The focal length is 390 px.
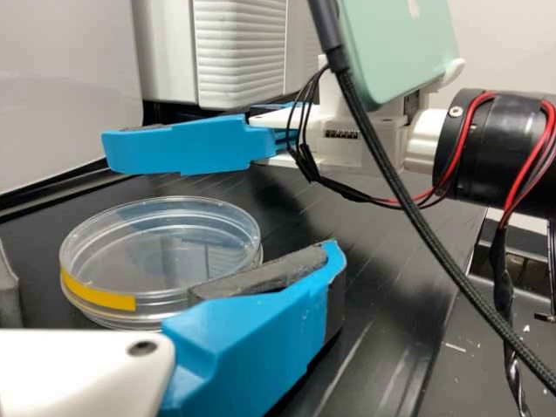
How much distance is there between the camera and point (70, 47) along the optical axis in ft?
0.95

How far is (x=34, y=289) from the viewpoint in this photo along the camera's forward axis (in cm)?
18.9

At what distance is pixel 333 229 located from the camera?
0.834 ft

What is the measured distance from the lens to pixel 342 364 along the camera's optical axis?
0.15 m

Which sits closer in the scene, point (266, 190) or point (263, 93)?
point (266, 190)

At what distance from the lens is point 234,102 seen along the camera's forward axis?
15.16 inches

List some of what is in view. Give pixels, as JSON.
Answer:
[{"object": "dish", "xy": [165, 249]}, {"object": "black cable", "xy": [407, 208]}]

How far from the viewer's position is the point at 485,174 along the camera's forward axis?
0.18m

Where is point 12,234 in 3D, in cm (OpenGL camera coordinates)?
(-16.0, -1.6, -23.8)

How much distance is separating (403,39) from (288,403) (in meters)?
0.15

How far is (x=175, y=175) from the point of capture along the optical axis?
335 millimetres

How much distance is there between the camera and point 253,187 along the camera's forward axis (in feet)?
1.04

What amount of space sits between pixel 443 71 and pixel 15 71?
26.7 cm

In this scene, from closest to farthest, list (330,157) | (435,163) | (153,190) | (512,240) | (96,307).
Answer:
(96,307) → (435,163) → (330,157) → (153,190) → (512,240)

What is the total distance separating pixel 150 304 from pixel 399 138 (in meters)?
0.14

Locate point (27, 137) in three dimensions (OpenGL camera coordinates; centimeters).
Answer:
(-17.6, 5.0, -27.6)

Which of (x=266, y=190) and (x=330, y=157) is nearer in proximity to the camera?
(x=330, y=157)

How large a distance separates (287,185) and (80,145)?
0.17m
